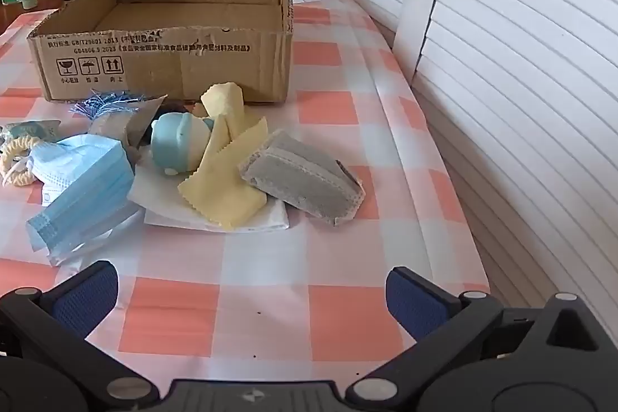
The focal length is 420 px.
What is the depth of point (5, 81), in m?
0.423
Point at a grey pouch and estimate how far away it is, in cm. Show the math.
Location: (287, 169)
Endpoints: (255, 151), (359, 206)
Size in the image = √((359 − 255)² + (206 − 151)²) = 118 px
True size ≈ 8.8 cm
Distance = focal length × true size / size in the image = 420 × 8.8 / 118 = 31.3 cm
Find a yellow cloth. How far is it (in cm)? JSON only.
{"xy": [215, 189], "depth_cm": 29.4}
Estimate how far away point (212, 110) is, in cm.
35.2
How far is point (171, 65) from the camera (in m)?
0.360
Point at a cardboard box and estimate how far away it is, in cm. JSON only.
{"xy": [172, 30], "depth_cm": 33.6}
